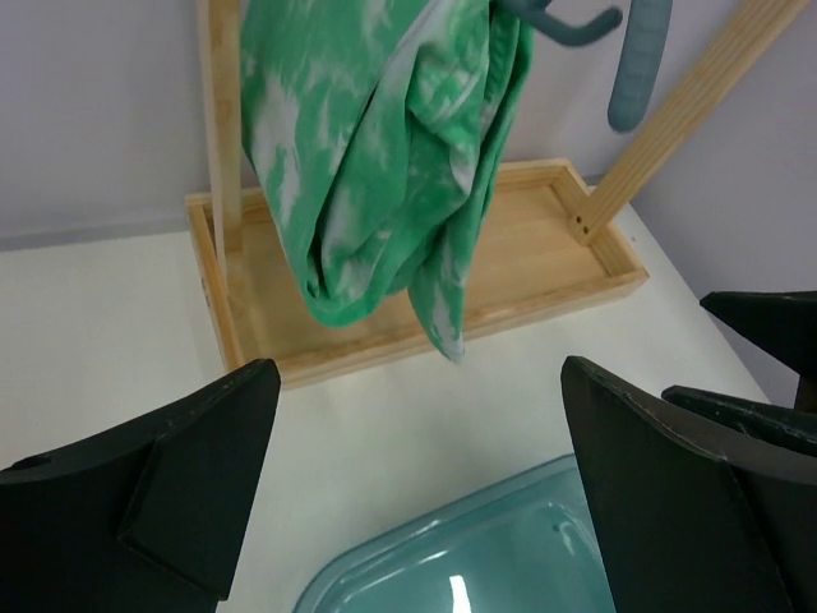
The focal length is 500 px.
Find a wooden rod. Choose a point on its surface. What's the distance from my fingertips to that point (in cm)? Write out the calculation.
Where the fingertips would meet: at (418, 371), depth ≈ 14.9 cm
Wooden rod: at (758, 22), depth ≈ 48.8 cm
Forward = object depth - fingertip depth = 48.8 - 14.9 = 33.9 cm
Right of the fingertips ≈ 33.9 cm
Down from the fingertips ≈ -30.1 cm
Total distance = sqrt(forward^2 + right^2 + down^2) = sqrt(33.9^2 + 33.9^2 + (-30.1)^2) = 56.6 cm
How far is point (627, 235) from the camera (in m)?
0.821
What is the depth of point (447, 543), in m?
0.479
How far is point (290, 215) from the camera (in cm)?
30.9
